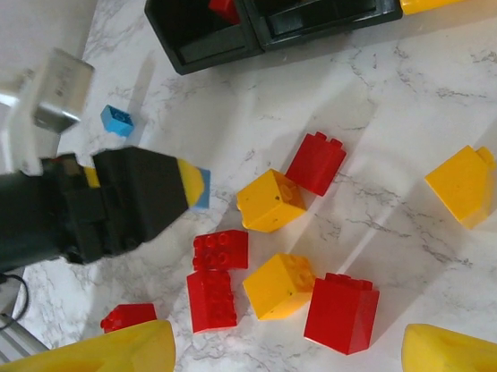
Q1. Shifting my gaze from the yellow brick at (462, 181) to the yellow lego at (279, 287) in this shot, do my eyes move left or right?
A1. Left

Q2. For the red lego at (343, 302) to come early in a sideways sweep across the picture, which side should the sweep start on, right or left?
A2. Right

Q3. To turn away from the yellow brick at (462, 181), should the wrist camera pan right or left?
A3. Left

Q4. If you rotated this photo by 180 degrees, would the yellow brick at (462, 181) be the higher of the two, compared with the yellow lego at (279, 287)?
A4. No

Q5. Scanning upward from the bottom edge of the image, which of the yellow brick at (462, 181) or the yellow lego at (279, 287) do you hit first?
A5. The yellow lego

